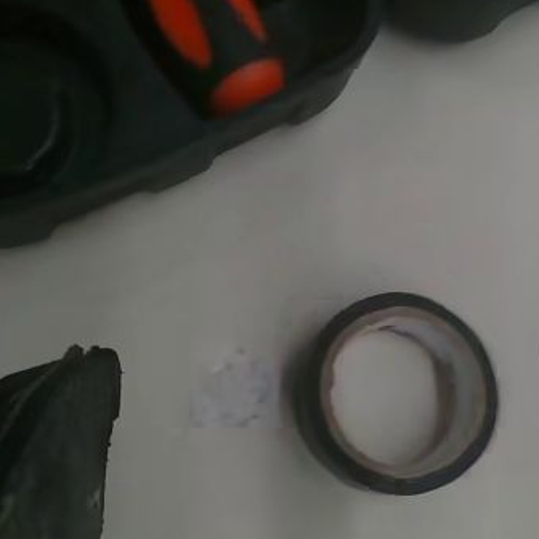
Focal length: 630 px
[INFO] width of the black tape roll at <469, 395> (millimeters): 51
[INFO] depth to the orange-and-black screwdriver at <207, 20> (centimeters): 16.4
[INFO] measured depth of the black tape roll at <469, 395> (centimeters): 17.0
